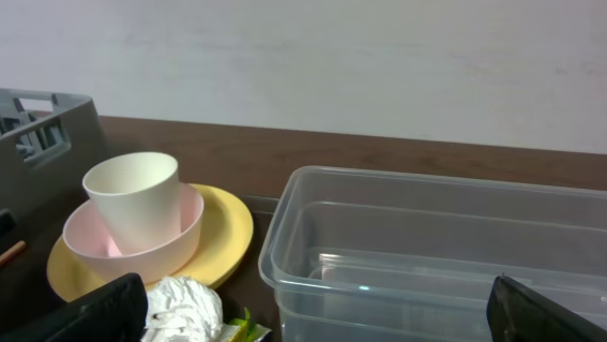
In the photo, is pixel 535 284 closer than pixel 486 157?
Yes

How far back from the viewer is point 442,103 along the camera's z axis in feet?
1.831

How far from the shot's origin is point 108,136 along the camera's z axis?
59.6 cm

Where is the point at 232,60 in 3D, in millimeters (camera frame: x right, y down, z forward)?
(-118, -184, 587)

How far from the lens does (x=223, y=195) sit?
0.408 m

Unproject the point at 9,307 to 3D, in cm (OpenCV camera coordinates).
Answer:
(-24.2, 11.2, 28.7)

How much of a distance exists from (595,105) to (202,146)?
614 millimetres

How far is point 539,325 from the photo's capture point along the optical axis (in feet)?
0.221

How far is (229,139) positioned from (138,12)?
255 mm

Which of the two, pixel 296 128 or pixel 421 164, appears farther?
pixel 296 128

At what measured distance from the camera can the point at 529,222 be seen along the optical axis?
0.287 metres

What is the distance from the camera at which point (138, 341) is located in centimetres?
9.5

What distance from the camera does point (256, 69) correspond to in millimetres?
587

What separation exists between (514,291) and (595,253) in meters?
0.298

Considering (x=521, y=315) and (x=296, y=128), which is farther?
(x=296, y=128)

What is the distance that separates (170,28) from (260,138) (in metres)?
0.234

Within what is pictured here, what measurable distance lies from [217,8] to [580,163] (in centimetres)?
61.4

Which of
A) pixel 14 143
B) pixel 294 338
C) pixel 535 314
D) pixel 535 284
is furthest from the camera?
pixel 14 143

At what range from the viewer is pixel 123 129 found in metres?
0.624

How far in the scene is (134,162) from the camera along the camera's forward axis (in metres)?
0.326

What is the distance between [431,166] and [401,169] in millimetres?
49

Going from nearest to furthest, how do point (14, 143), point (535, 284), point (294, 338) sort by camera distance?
point (294, 338) → point (535, 284) → point (14, 143)

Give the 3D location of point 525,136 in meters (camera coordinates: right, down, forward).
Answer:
(0.364, -0.056, 0.558)
